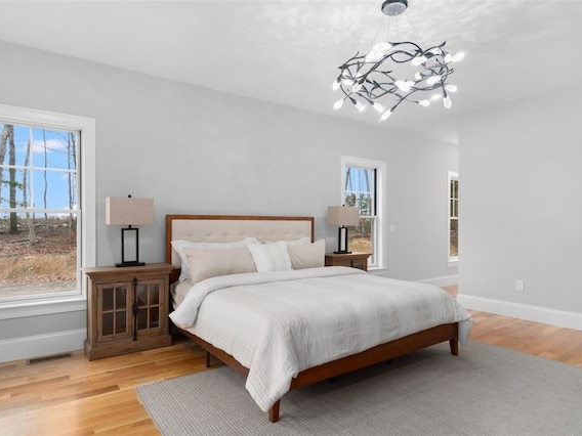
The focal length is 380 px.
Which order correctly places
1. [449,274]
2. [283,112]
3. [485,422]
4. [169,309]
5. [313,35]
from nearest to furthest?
[485,422], [313,35], [169,309], [283,112], [449,274]

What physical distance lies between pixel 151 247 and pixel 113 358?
116cm

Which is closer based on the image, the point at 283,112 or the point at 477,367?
the point at 477,367

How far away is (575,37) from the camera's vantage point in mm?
3154

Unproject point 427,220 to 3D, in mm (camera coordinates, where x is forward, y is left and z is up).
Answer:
(6732, -2440, -46)

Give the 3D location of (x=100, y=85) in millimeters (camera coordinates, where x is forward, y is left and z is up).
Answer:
(3747, 1882, 1314)

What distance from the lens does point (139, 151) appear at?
13.0ft

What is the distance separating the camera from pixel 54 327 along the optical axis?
3492 millimetres

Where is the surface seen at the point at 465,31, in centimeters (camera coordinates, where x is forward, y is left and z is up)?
(304, -141, 150)

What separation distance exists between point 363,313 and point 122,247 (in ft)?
7.79

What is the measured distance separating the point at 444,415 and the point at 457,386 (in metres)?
0.50

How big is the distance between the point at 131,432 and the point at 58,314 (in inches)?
73.2

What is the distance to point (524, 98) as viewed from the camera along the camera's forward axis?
4765 mm

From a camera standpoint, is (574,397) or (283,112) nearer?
(574,397)

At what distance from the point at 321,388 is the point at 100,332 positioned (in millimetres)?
1998

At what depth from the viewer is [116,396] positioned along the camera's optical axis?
8.57ft

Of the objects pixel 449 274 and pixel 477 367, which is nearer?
pixel 477 367

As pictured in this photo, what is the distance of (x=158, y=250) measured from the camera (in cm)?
407

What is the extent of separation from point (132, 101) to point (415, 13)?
2.82 metres

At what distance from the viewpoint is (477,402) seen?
251 cm

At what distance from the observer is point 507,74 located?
3.95 metres

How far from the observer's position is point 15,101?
334 cm

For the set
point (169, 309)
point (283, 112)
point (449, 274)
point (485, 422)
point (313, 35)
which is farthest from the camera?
point (449, 274)
